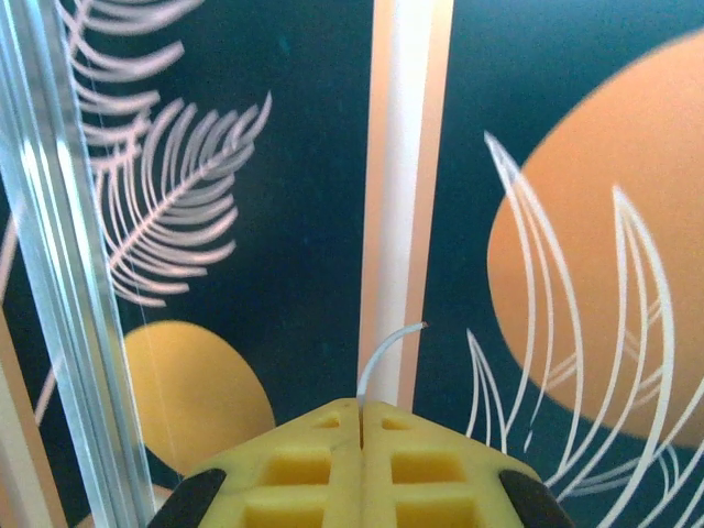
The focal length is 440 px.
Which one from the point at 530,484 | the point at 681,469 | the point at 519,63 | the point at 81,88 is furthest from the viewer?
the point at 81,88

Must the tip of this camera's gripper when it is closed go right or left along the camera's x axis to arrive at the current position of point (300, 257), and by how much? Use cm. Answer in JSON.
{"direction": "left", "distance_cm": 3.5}

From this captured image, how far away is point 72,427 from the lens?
0.385 metres

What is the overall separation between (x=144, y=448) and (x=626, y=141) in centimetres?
47.0

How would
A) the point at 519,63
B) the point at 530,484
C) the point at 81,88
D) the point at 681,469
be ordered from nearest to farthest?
the point at 530,484
the point at 519,63
the point at 681,469
the point at 81,88

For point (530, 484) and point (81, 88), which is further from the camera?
point (81, 88)

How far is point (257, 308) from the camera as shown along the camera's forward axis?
322 millimetres

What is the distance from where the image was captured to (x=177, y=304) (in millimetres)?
347

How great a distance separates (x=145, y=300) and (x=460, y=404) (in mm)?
260

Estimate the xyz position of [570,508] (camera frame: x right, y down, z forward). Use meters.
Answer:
(0.150, 0.165, 0.294)

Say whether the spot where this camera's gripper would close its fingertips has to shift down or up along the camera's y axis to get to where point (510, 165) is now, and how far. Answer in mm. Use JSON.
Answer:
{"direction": "up", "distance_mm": 88}

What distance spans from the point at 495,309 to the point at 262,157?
0.174 meters

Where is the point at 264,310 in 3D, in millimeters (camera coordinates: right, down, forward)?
(-63, 33, 321)

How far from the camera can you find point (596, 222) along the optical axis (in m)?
0.229

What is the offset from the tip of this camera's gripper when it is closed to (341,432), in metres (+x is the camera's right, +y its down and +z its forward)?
(-0.003, -0.005, -0.017)

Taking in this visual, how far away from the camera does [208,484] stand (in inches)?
2.49

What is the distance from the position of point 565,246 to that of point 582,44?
3.96 inches

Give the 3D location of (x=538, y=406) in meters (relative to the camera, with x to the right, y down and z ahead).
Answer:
(0.120, 0.089, 0.276)

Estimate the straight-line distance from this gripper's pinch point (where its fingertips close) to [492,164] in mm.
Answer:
184

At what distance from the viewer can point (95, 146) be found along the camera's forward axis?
319mm

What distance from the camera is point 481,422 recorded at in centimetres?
29.4

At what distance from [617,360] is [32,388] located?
0.426 metres

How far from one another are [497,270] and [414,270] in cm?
5.0

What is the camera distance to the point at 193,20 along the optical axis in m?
0.262

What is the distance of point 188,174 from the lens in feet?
0.988

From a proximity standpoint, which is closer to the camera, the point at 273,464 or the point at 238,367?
the point at 273,464

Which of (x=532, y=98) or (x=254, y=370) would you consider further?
(x=254, y=370)
